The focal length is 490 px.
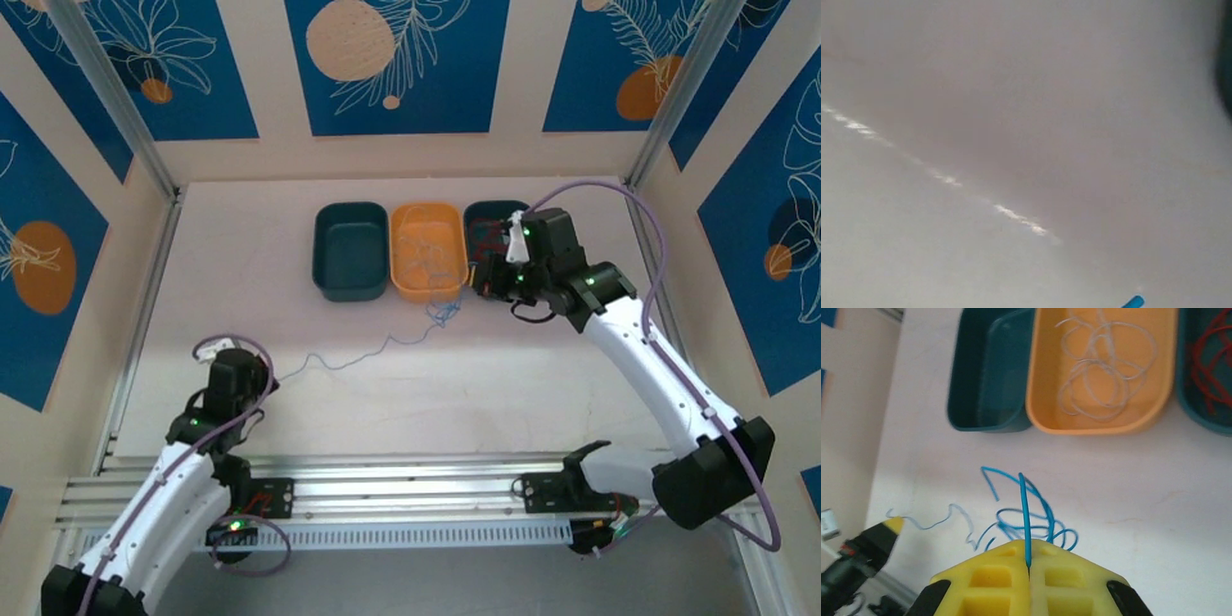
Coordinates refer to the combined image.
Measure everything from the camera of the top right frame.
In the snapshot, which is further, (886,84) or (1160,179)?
(1160,179)

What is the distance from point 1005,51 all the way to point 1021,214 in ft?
0.23

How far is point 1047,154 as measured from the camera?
198 millimetres

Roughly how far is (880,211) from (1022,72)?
0.09 metres

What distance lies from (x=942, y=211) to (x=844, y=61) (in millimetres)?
64

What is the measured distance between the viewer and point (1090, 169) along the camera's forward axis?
0.677 feet

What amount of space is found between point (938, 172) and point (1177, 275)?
11.0 cm

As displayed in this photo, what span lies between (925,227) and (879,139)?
34 millimetres

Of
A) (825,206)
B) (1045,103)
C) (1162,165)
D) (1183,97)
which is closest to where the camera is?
(825,206)

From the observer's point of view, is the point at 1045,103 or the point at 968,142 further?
the point at 1045,103

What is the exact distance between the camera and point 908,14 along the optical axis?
0.19 meters

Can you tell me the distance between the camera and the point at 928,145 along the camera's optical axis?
17.3 centimetres

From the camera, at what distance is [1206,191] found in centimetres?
23.6

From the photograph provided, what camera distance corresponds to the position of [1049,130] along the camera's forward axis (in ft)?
0.67

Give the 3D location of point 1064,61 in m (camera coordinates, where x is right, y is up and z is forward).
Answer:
(0.016, 0.040, 0.222)

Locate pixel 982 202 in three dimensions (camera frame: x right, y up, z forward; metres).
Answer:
(-0.016, -0.018, 0.175)

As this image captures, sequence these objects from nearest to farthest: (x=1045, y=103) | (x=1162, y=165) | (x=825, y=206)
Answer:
1. (x=825, y=206)
2. (x=1045, y=103)
3. (x=1162, y=165)

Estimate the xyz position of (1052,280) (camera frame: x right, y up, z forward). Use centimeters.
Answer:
(0.9, -4.6, 17.7)

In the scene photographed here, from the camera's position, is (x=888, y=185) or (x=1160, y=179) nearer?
(x=888, y=185)

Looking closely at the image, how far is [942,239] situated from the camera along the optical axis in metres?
0.16

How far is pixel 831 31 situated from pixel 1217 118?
0.19 meters

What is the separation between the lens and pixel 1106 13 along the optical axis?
24.8cm

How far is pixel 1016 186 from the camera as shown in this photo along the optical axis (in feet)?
0.61
